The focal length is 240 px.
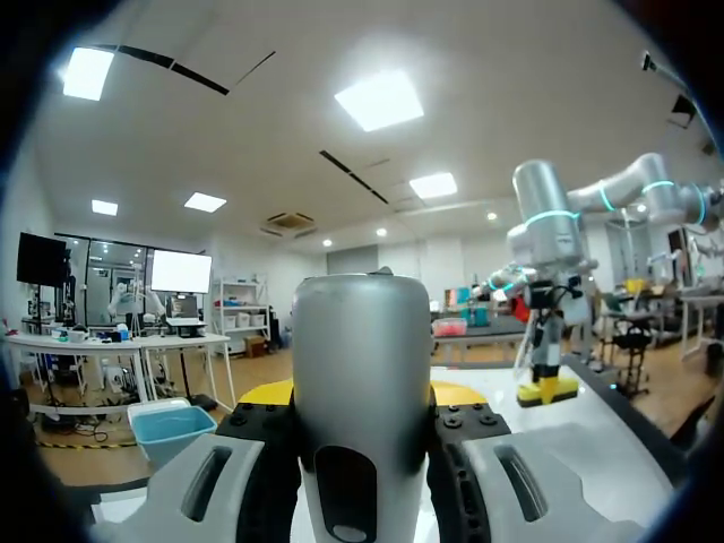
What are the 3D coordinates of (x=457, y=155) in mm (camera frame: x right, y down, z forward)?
(1066, -1485, 2433)

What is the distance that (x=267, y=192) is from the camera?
309.9 cm

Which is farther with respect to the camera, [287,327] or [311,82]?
[287,327]

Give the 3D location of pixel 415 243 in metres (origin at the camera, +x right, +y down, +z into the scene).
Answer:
(1.138, -0.869, 5.584)

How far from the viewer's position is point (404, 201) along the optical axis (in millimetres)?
3755

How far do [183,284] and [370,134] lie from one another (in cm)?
231.1

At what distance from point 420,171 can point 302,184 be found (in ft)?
5.223

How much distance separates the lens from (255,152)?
7.064 ft

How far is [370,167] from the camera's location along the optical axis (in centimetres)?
274.5

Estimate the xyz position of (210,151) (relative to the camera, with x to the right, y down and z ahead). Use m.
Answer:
(-1.708, -1.409, 1.913)

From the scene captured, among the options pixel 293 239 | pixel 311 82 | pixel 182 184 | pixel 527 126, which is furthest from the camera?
pixel 293 239

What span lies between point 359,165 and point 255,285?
3.511 m

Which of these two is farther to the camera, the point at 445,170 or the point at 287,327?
the point at 287,327

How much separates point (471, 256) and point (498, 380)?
4960 millimetres

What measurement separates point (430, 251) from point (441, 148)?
326.3 centimetres

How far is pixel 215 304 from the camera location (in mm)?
4002

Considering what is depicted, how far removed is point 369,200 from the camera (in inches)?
143.68

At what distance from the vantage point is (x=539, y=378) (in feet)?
0.929

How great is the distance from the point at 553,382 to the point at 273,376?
11.279 feet

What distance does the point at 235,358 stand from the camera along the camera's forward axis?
387.2 cm

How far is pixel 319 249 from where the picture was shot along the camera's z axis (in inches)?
242.76

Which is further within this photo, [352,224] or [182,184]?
[352,224]

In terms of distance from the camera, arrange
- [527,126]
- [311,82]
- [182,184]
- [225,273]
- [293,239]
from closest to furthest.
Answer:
[311,82]
[527,126]
[182,184]
[225,273]
[293,239]
